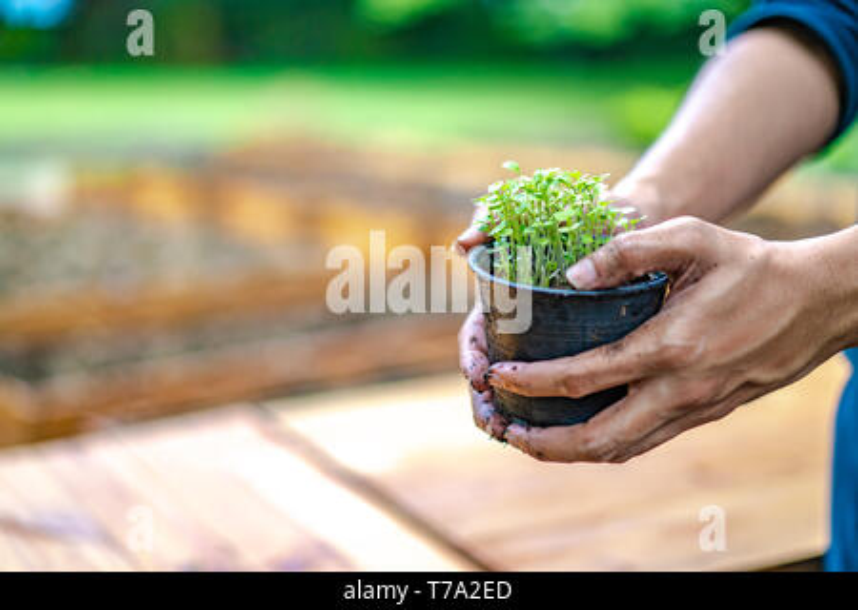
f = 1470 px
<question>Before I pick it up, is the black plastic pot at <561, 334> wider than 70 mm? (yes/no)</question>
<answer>Yes</answer>
